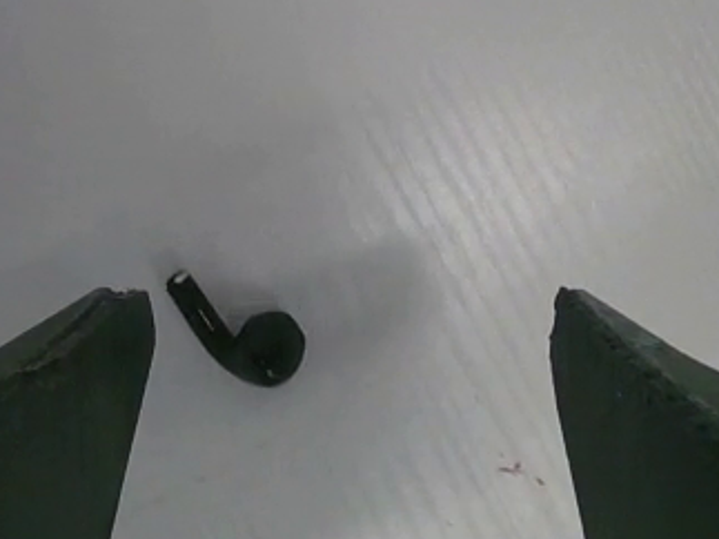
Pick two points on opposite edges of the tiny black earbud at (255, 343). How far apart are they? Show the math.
True span ~ 2.7 cm
Endpoints: (181, 312), (300, 362)
Apparent span = sqrt((300 - 181)**2 + (362 - 312)**2) = 129 px
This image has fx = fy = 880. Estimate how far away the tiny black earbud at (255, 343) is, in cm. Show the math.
Depth = focal length * true span / apparent span = 880 * 2.7 / 129 = 18.4 cm
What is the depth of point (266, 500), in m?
0.190
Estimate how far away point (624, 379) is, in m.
0.108
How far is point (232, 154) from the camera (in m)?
0.185
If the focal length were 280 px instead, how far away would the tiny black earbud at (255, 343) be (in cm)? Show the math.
Depth = focal length * true span / apparent span = 280 * 2.7 / 129 = 5.9 cm
